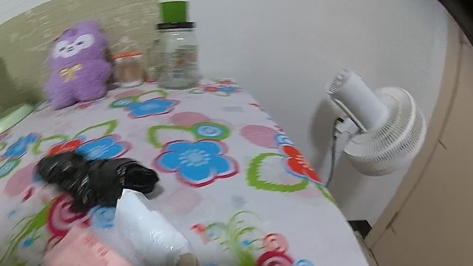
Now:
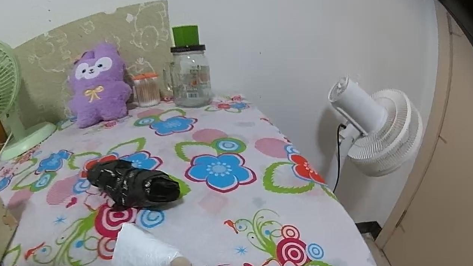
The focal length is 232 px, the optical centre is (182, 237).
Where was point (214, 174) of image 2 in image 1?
[188, 164]
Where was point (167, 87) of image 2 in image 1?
[150, 67]
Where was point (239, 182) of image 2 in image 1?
[217, 174]
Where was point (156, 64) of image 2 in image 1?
[142, 42]
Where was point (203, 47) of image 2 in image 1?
[192, 25]
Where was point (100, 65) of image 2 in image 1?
[80, 43]
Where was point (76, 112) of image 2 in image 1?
[53, 92]
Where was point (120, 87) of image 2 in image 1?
[99, 66]
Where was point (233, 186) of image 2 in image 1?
[209, 179]
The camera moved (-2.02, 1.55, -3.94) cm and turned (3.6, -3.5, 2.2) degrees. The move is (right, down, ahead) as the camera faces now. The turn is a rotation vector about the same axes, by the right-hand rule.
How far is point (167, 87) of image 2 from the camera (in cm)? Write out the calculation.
In image 1: (150, 67)
Lens distortion: too large to triangulate
Estimated depth ≈ 48.8 cm
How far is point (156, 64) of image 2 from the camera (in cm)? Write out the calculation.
In image 1: (142, 42)
Lens distortion: too large to triangulate
Estimated depth ≈ 46.8 cm
